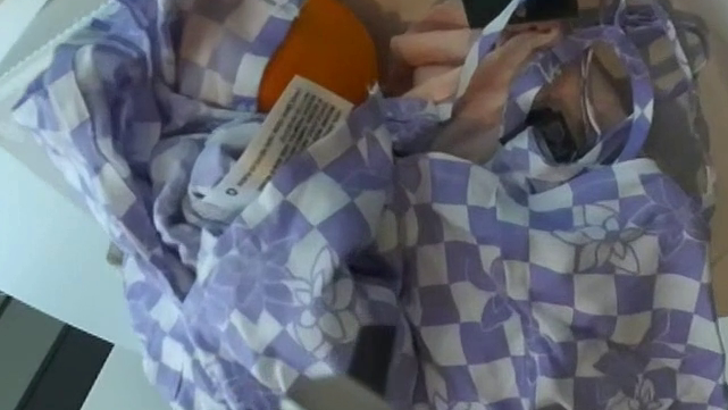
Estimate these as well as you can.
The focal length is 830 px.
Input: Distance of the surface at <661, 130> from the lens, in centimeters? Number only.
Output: 28.7
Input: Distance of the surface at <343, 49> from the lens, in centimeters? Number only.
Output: 29.2
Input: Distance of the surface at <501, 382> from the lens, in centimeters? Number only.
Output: 28.6
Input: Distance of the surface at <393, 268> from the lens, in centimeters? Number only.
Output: 28.6
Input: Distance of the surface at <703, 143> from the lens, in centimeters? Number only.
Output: 29.1
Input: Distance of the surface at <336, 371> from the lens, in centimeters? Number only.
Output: 26.6
